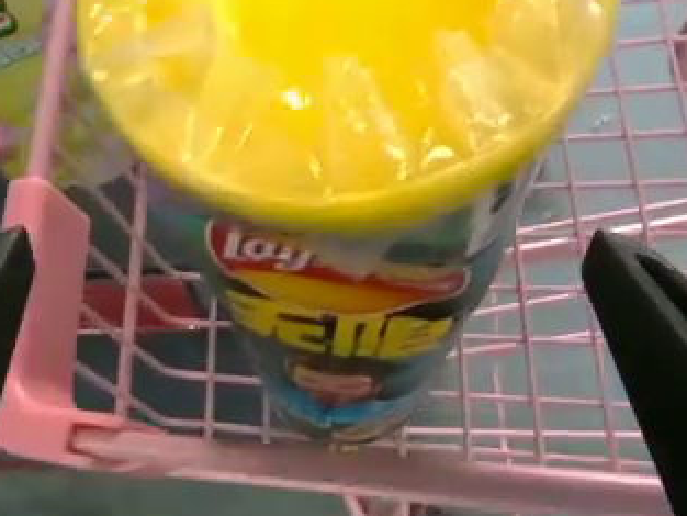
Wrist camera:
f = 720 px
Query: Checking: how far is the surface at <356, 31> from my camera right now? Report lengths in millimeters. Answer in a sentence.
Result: The camera is separated from the surface at <356, 31> by 83 millimeters.
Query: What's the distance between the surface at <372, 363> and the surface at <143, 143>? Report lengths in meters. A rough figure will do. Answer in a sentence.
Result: The surface at <372, 363> and the surface at <143, 143> are 0.08 meters apart.
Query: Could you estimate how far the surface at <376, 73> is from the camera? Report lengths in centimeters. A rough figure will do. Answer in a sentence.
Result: The z-distance from the camera to the surface at <376, 73> is 8 centimeters.
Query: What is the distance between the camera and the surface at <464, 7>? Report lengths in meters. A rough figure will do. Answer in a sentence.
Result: The camera sees the surface at <464, 7> at a depth of 0.08 meters.
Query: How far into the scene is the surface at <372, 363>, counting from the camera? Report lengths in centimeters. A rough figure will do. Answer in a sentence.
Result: Along the camera's viewing axis, the surface at <372, 363> is 15 centimeters out.
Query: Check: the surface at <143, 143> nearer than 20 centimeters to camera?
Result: yes
